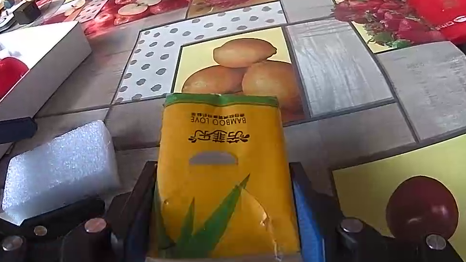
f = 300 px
Which half of the photo would a careless crop have to discard to lose the white foam block at (73, 168), left or right?
Answer: left
If I push the white foam block at (73, 168) from its right side, will it move toward the centre or away from the centre of the photo?
Answer: away from the centre
First claim: the yellow tissue pack is closer to the camera than the white foam block at (73, 168). Second claim: the white foam block at (73, 168) is closer to the camera than the yellow tissue pack. Which should be accepted, the second claim or the first claim?
Answer: the first claim
